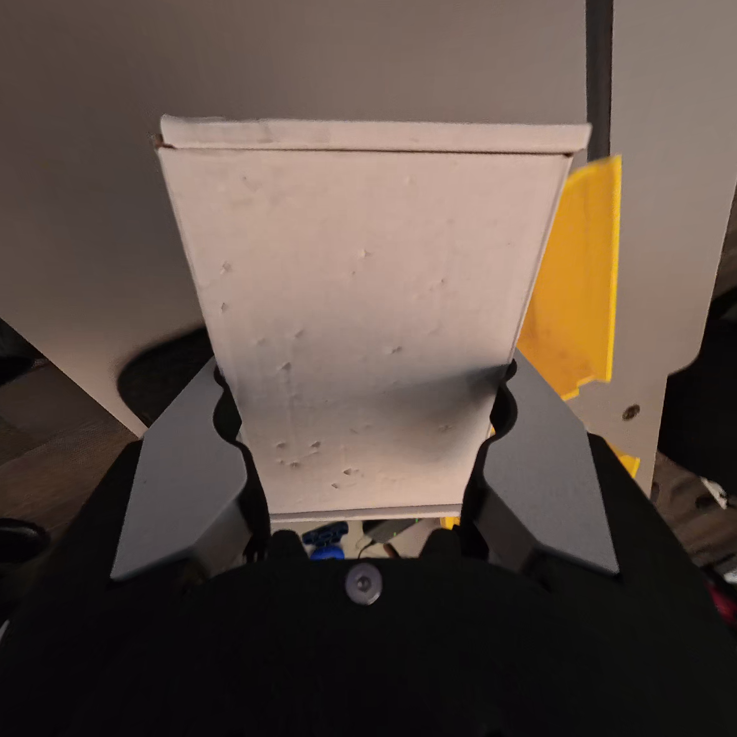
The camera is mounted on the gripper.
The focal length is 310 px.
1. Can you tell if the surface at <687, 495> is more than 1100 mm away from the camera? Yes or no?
Yes.
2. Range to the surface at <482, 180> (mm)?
Maybe 81 mm.
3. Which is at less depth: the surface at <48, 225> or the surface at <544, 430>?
Should be the surface at <544, 430>.
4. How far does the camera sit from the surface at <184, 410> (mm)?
Somewhere near 92 mm.
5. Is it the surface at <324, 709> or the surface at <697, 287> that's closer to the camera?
The surface at <324, 709> sits closer.
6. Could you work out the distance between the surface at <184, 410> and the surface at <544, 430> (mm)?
About 104 mm, straight-line.
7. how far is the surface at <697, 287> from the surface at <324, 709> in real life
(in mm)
Around 607 mm, point to point.
